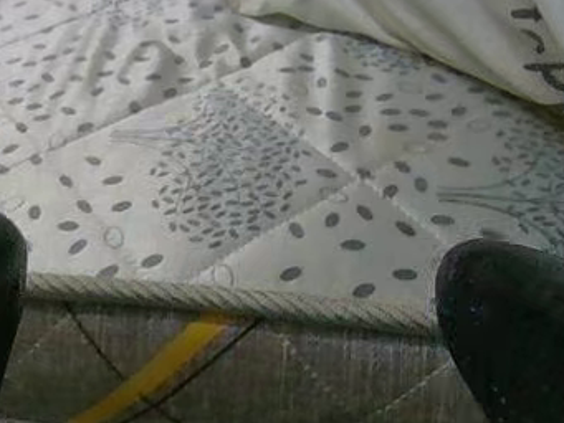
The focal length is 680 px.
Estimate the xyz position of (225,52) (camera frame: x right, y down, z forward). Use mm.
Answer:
(-31, -86, 363)

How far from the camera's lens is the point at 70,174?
0.960ft

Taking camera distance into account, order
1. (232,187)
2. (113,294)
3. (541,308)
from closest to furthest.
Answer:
(541,308) < (113,294) < (232,187)

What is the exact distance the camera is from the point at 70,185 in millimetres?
287

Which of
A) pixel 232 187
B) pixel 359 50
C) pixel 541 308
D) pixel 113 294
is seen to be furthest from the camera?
pixel 359 50

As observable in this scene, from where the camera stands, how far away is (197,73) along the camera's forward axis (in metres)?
0.35

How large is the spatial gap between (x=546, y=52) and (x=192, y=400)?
20.0 cm

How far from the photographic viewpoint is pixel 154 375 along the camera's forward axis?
9.88 inches

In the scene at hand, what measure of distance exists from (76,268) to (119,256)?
0.02 metres

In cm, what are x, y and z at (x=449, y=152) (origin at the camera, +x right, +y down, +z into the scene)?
(7.2, -2.6, 30.6)

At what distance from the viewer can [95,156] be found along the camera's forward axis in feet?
0.99

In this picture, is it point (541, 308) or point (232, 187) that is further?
point (232, 187)

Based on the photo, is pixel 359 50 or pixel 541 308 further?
pixel 359 50

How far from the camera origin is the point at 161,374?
0.822ft

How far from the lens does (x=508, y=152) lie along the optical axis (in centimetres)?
30.6

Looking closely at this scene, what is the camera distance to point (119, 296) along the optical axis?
0.24 m

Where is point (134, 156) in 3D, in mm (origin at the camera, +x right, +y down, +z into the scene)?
(-68, -25, 301)

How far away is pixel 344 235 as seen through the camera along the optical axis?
27.0 cm

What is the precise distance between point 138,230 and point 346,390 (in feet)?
0.34

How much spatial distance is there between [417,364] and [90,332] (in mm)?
121

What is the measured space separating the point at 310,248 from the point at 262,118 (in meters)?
0.09

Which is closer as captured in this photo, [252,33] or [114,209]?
[114,209]

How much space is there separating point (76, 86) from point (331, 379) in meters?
0.20
